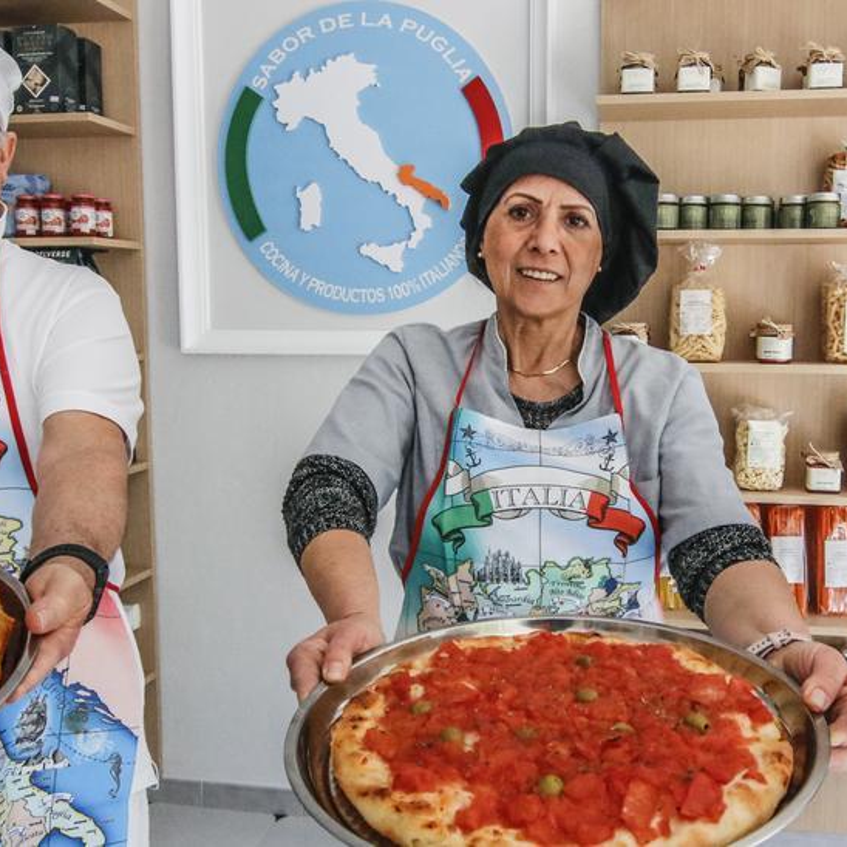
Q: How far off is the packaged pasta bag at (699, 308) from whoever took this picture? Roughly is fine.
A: 2.0 metres.
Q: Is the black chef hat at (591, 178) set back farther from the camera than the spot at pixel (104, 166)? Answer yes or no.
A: No.
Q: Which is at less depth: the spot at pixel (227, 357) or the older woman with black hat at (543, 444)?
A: The older woman with black hat at (543, 444).
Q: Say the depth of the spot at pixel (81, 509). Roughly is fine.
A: 1.1 metres.
